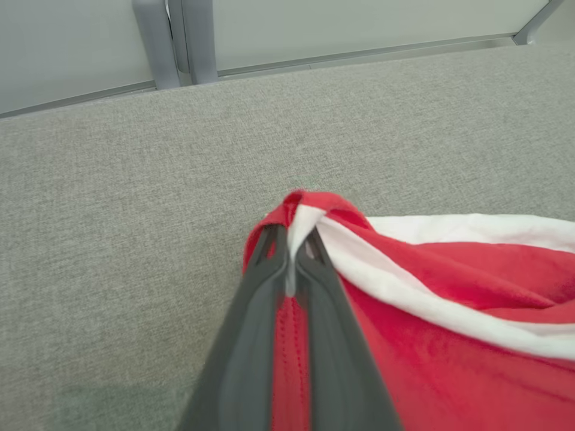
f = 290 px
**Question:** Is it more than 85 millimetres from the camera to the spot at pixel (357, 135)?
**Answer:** yes

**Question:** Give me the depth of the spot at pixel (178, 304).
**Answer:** It's 133 millimetres away.

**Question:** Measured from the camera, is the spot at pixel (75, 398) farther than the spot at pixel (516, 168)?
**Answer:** no

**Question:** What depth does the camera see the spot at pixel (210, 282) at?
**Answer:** It's about 139 millimetres away.

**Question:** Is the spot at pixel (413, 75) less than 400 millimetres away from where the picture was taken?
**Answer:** yes

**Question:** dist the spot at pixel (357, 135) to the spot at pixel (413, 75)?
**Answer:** Somewhere around 97 millimetres.

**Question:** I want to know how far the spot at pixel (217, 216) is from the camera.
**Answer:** Close to 153 millimetres.

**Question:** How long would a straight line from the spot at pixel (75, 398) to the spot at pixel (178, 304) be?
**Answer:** Just about 52 millimetres.

